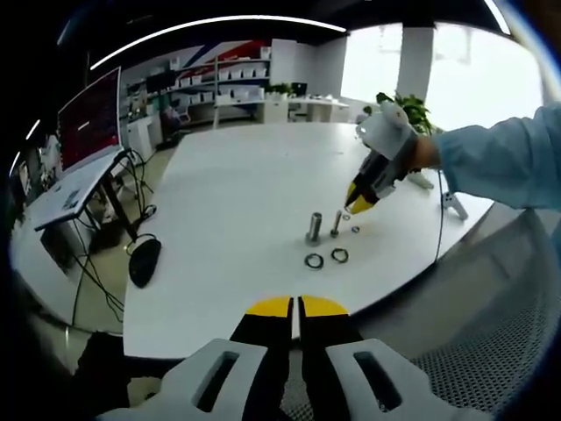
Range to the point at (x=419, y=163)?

around 9.1 inches

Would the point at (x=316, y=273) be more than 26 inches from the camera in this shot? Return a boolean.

false

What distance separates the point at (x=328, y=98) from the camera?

around 129.2 inches

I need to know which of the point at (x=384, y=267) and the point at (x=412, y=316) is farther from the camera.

the point at (x=384, y=267)

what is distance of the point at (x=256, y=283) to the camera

around 11.5 inches

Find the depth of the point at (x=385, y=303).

around 10.7 inches

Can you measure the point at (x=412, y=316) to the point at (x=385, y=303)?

around 2.5 inches

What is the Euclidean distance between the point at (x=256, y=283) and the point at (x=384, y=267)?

around 9.5 inches

